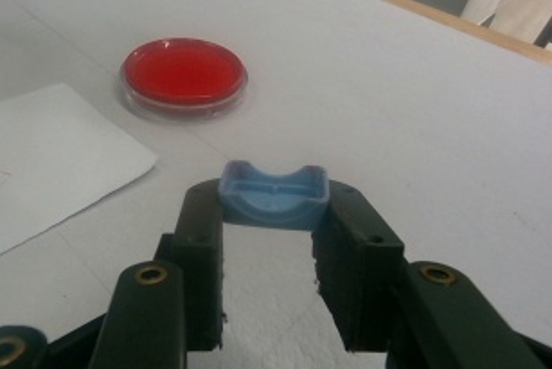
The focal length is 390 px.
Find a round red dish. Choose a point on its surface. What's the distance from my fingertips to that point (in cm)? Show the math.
Where the fingertips would meet: at (265, 213), depth ≈ 11.2 cm
Round red dish: at (184, 74), depth ≈ 24.4 cm
Ahead = object depth - fingertip depth = 24.4 - 11.2 = 13.2 cm
Right of the fingertips ≈ -4.0 cm
Down from the fingertips ≈ -7.9 cm
Total distance = √(ahead² + right² + down²) = √(13.2² + (-4.0)² + (-7.9)²) = 15.9 cm
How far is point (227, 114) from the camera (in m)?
0.24
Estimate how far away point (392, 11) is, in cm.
38.1
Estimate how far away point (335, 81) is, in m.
0.28
